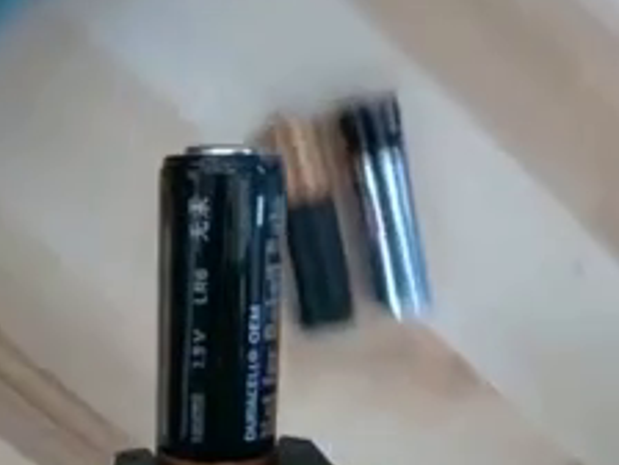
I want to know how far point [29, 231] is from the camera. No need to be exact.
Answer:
Close to 20 centimeters.
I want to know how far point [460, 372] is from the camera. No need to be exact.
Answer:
Close to 24 centimeters.
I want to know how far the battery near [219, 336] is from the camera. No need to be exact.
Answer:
Close to 10 centimeters.
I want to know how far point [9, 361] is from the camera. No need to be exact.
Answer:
Close to 20 centimeters.
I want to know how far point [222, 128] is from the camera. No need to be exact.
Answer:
Close to 22 centimeters.
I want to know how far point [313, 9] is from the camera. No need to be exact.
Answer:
Close to 22 centimeters.
